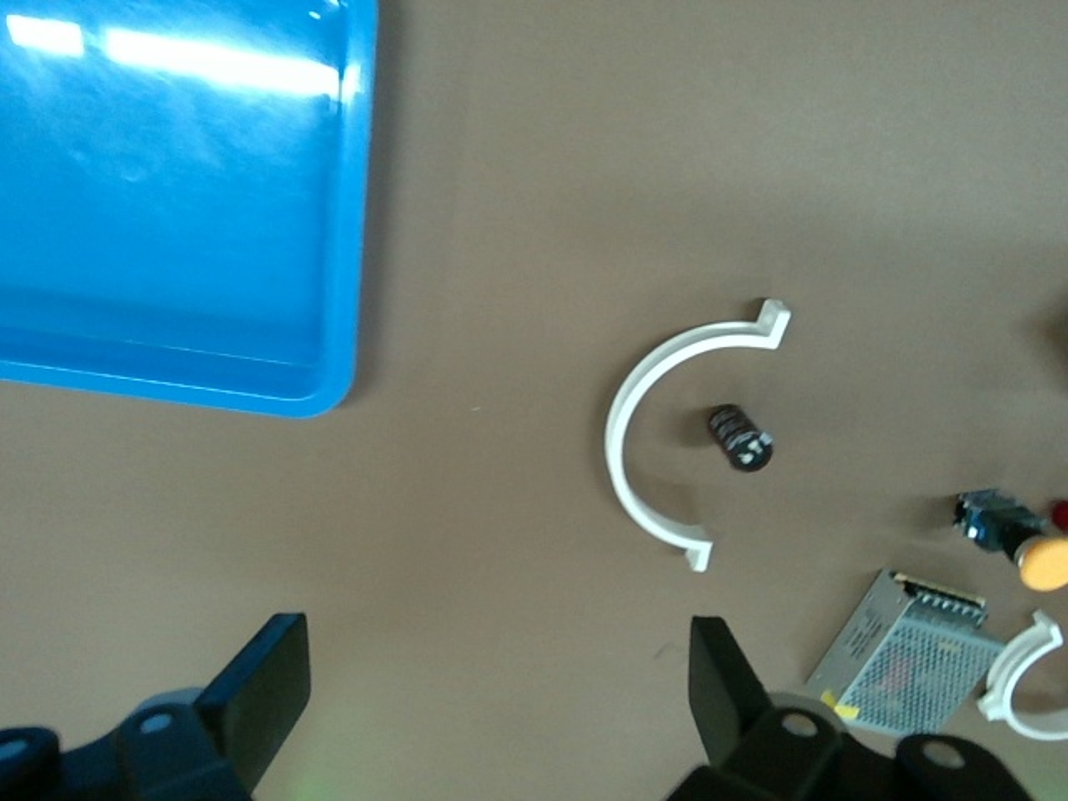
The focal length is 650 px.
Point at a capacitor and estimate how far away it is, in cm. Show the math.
Location: (746, 446)
Endpoints: (711, 411), (764, 464)
Apparent size = √((764 − 711)² + (464 − 411)²) = 75 px
True size ≈ 5.1 cm
Depth = focal length × true size ÷ apparent size = 650 × 5.1 ÷ 75 = 44.2 cm
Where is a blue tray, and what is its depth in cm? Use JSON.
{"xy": [187, 137], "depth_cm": 36.6}
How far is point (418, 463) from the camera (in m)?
0.452
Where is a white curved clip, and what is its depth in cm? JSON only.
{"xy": [761, 334], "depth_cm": 40.7}
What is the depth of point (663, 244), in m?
0.402
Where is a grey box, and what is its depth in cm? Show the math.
Location: (910, 654)
Endpoints: (863, 726), (954, 591)
Apparent size = √((954 − 863)² + (726 − 591)²) = 163 px
True size ≈ 13.3 cm
Depth = focal length × true size ÷ apparent size = 650 × 13.3 ÷ 163 = 53.0 cm
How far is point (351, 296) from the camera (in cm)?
37.8
